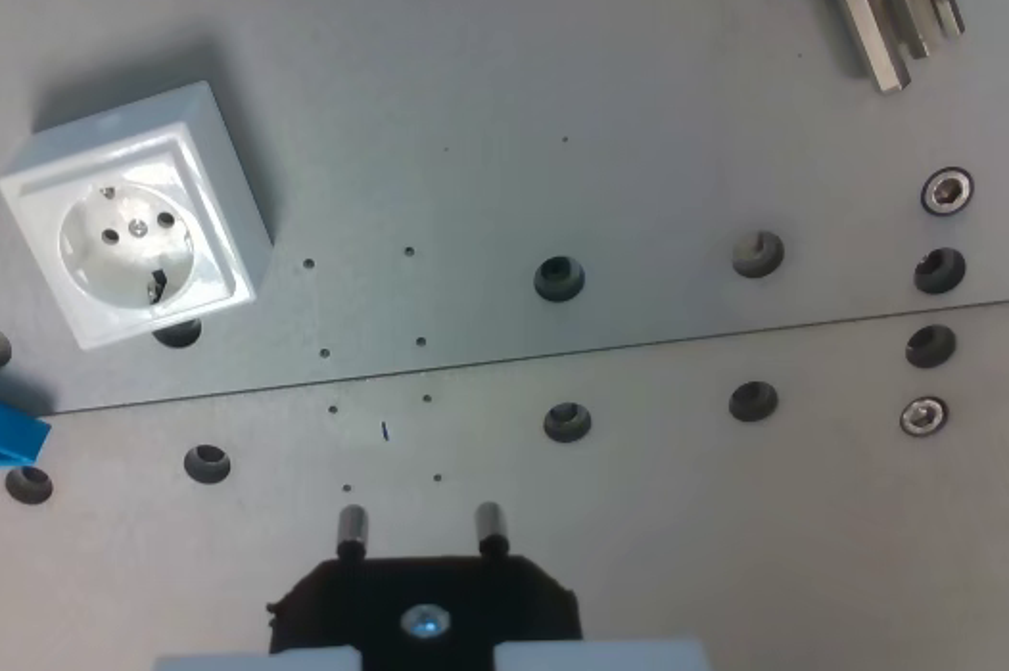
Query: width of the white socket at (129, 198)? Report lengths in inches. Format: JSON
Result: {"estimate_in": 2.9}
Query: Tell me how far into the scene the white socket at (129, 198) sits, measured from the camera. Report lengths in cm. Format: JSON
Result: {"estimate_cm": 36.4}
